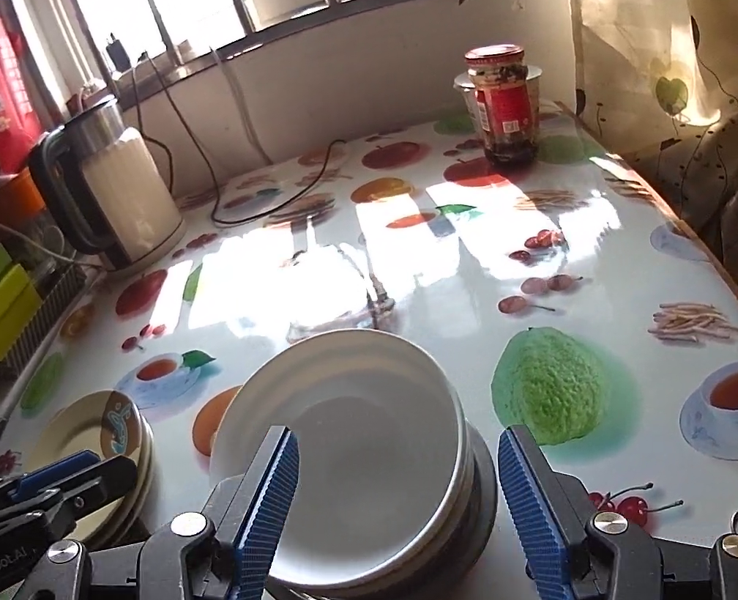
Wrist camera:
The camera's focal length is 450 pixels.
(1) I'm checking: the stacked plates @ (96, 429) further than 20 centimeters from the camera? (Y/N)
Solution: Y
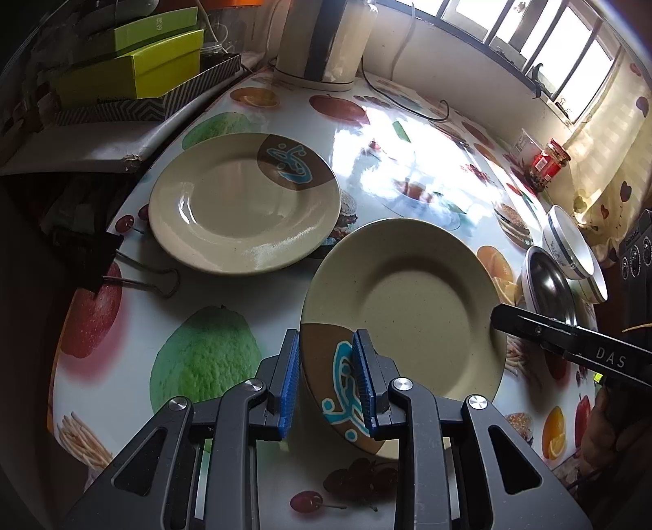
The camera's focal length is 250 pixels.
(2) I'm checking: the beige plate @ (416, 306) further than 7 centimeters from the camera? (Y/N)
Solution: Y
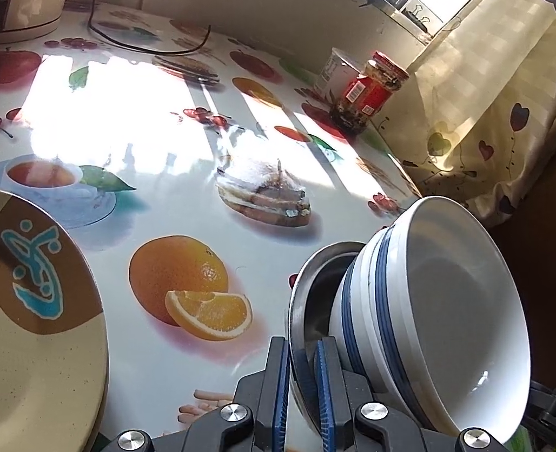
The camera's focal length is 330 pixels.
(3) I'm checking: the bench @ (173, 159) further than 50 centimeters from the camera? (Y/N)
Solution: N
